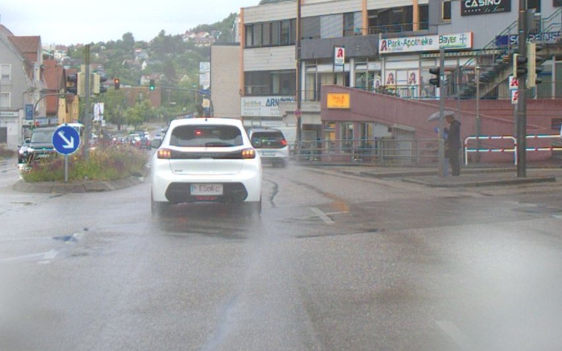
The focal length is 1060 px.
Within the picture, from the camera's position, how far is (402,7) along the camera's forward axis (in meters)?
72.5

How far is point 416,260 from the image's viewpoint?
11335mm

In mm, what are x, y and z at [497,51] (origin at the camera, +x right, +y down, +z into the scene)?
(11604, -6368, 58159)

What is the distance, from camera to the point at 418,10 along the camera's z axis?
232 ft

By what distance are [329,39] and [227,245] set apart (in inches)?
2275

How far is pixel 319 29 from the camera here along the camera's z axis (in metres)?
79.2

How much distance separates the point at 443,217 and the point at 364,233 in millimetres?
2720

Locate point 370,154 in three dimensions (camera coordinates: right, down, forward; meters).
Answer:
(3.78, -0.88, 45.63)

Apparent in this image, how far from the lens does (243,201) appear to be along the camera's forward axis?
50.2 feet

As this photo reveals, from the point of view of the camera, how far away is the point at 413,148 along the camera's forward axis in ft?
160

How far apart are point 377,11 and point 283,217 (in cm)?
5989

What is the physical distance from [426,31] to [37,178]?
42919 millimetres

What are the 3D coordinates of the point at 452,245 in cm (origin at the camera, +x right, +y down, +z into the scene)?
(198, 77, 1265)

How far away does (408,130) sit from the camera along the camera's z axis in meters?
49.0

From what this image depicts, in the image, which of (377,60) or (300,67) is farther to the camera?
(300,67)

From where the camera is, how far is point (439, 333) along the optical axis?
764 cm

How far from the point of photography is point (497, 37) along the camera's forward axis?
57.9 metres

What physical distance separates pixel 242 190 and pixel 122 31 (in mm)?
7995

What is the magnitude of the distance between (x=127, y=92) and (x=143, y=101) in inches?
15.1
